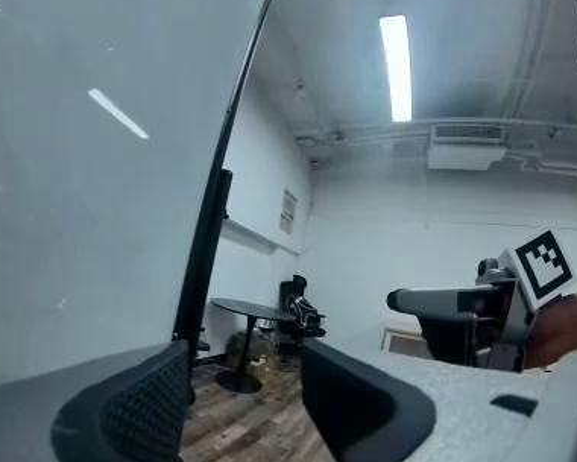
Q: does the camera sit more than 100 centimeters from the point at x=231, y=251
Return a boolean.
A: True
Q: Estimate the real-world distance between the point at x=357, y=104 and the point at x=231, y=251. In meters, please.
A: 2.546 meters
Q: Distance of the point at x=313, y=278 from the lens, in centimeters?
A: 373.0 centimeters
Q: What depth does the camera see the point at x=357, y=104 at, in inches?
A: 113.8 inches
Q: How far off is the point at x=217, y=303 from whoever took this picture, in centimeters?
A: 191.0 centimeters
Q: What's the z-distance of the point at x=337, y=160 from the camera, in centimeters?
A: 412.0 centimeters
